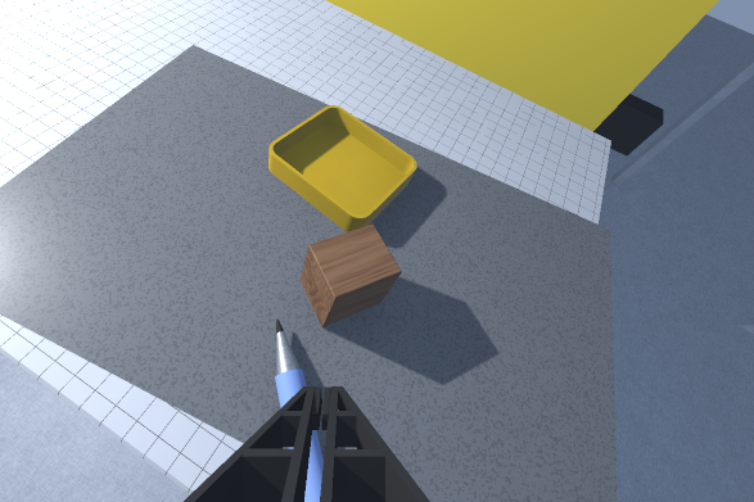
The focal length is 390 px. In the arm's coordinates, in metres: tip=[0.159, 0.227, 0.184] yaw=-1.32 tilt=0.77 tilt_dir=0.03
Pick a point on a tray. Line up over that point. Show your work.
Tray: pixel (341, 167)
Where the gripper would land if it went straight down: (295, 430)
Error right in the picture ≈ 0.030 m
Error up in the picture ≈ 0.229 m
Picture right, in the arm's axes = (cos(yaw), sin(yaw)) = (cos(-1.32), sin(-1.32)) = (0.248, -0.969)
Picture up, in the arm's axes = (-sin(yaw), cos(yaw)) = (0.969, 0.248)
Move = error right · picture right + error up · picture up = 0.030 · (0.248, -0.969) + 0.229 · (0.969, 0.248) = (0.229, 0.028) m
New position = tip + move = (0.159, 0.227) + (0.229, 0.028) = (0.388, 0.255) m
Length of the move = √(0.229² + 0.028²) = 0.231 m
Lined up already (within 0.02 m)? 0.231 ≥ 0.02, so no
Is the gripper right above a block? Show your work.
Block: pixel (348, 274)
Where the gripper would land if it went straight down: (295, 430)
Error right in the picture ≈ 0.025 m
Error up in the picture ≈ 0.086 m
Picture right, in the arm's axes = (cos(yaw), sin(yaw)) = (cos(-1.32), sin(-1.32)) = (0.248, -0.969)
Picture up, in the arm's axes = (-sin(yaw), cos(yaw)) = (0.969, 0.248)
Move = error right · picture right + error up · picture up = 0.025 · (0.248, -0.969) + 0.086 · (0.969, 0.248) = (0.090, -0.003) m
New position = tip + move = (0.159, 0.227) + (0.090, -0.003) = (0.249, 0.224) m
Length of the move = √(0.090² + (-0.003)²) = 0.090 m
Lined up (within 0.02 m)? 0.090 ≥ 0.02, so no
